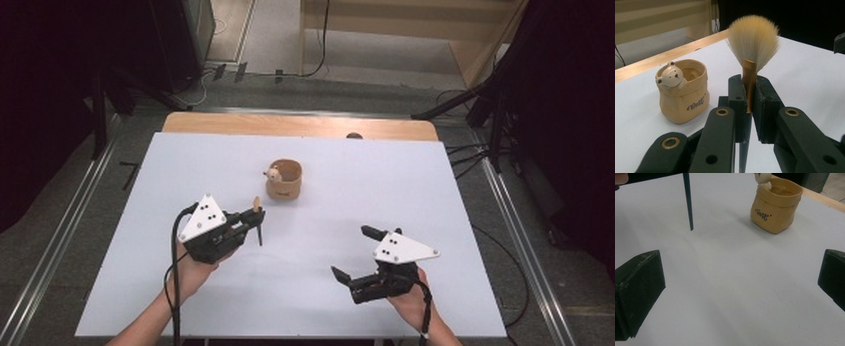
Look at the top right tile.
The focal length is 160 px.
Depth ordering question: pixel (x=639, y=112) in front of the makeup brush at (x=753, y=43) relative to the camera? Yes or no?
no

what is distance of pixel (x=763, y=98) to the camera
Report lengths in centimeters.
The camera is 8 centimeters from pixel (x=763, y=98).

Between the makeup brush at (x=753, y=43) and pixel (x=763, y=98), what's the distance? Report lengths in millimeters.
Estimated: 34 millimeters.

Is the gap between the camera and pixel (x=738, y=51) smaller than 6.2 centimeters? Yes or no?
no

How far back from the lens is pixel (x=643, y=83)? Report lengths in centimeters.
Pixel (x=643, y=83) sits about 34 centimeters away.

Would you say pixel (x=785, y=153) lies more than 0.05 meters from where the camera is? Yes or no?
yes

